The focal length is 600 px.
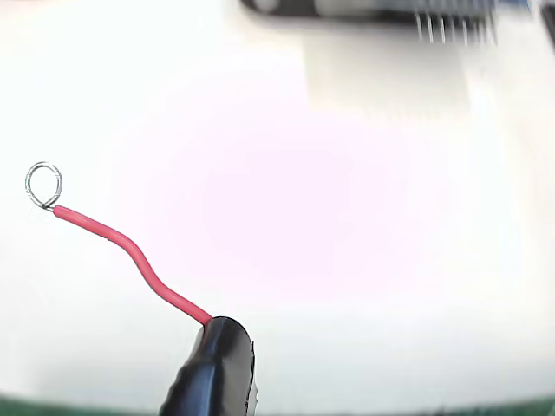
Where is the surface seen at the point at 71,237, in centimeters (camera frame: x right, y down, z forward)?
(-10.2, 1.3, 25.7)

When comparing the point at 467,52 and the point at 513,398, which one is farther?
the point at 467,52

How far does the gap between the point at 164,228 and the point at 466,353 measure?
143 mm

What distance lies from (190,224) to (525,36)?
232 millimetres

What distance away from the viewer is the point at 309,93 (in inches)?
11.91

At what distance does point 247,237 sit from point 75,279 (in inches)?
3.14

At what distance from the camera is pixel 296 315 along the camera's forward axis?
245mm

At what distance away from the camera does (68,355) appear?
23.0cm

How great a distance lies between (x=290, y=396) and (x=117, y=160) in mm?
138

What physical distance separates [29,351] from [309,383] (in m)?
0.121

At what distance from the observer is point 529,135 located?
0.297m

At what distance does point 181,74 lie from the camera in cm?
30.6

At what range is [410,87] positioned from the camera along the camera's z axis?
1.009ft

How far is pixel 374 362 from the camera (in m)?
0.237

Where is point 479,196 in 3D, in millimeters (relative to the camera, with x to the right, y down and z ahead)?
(90, -7, 278)

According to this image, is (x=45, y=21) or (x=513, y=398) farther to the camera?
(x=45, y=21)

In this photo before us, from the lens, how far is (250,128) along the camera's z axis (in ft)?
0.953

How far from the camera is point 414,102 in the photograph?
30.3 cm

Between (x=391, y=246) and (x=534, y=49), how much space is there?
16.9 cm

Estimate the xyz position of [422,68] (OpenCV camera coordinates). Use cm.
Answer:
(7.1, -7.8, 31.5)
